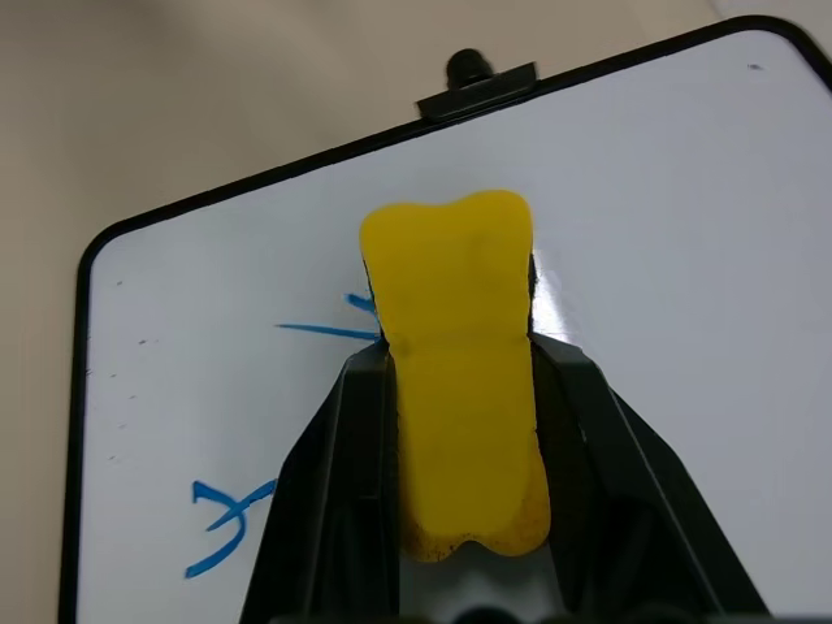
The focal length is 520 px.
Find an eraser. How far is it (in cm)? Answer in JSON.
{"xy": [462, 351], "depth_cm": 9.0}
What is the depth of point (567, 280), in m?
0.12
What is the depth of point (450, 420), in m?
0.09
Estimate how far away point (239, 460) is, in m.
0.12
